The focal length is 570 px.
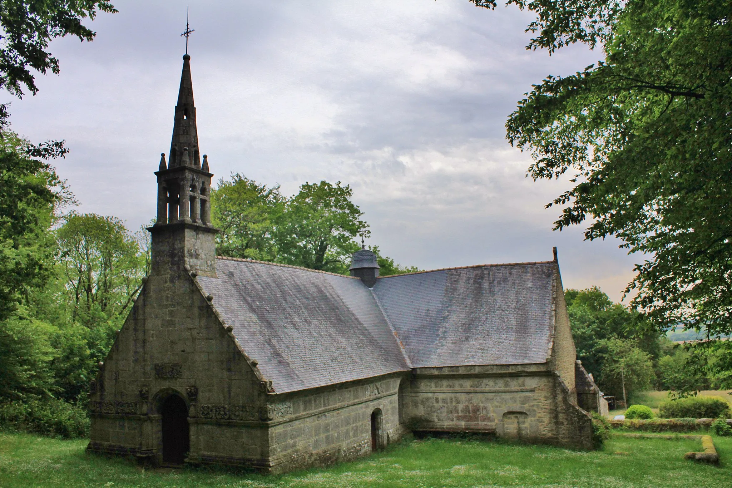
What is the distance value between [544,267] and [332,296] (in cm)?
1003

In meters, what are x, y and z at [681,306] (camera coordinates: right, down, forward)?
(7.18, 1.42, 12.91)

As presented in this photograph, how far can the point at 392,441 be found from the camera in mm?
22203

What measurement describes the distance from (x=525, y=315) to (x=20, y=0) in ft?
68.4

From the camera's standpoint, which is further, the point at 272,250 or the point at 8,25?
the point at 272,250

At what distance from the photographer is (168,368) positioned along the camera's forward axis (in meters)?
17.6

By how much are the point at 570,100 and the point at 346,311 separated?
622 inches

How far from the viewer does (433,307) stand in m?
27.2

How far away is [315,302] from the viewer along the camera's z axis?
23.0 metres

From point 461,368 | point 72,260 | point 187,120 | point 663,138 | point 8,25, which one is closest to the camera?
point 663,138

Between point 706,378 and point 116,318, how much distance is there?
30977 millimetres

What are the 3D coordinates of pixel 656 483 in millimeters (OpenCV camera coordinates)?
(8164, 6722, 15945)

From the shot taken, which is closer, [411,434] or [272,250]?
[411,434]

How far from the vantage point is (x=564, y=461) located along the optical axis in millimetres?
18875

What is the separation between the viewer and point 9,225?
51.6 feet

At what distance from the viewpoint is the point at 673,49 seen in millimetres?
9695

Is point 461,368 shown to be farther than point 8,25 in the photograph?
Yes

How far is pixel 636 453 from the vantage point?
20.8m

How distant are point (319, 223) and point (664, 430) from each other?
990 inches

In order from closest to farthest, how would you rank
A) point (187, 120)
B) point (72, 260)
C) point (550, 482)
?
point (550, 482)
point (187, 120)
point (72, 260)

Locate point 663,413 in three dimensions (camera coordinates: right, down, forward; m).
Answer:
(16.43, 9.35, 31.31)

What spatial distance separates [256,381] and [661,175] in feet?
37.4

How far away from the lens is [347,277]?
1144 inches
